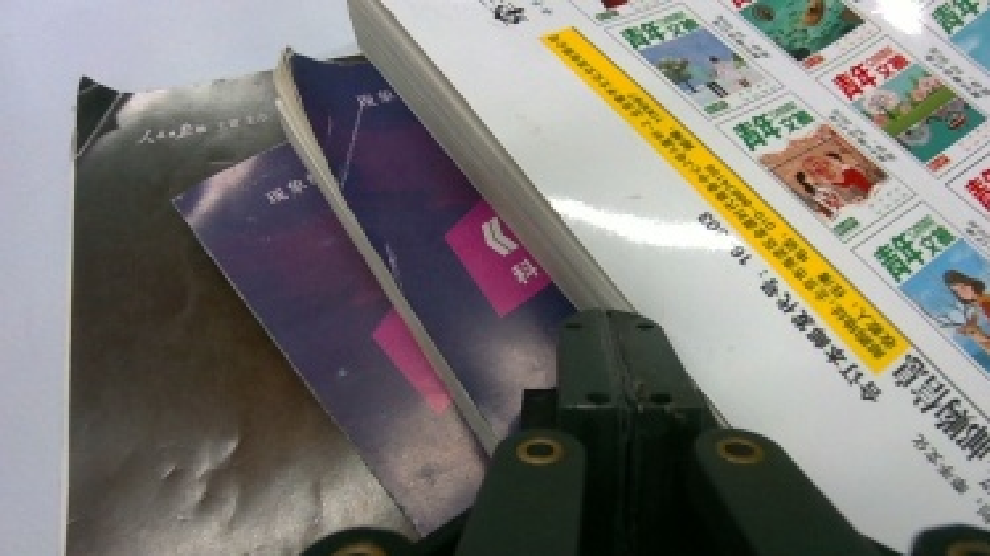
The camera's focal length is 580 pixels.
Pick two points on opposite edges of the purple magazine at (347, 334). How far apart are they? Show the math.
Real size ≈ 2.3 cm
Edge pixels: (297, 368), (390, 307)
Size in the image = √((390 − 297)² + (368 − 307)²) = 111 px
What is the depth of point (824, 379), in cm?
9.1
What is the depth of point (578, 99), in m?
0.114
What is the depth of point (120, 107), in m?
0.159
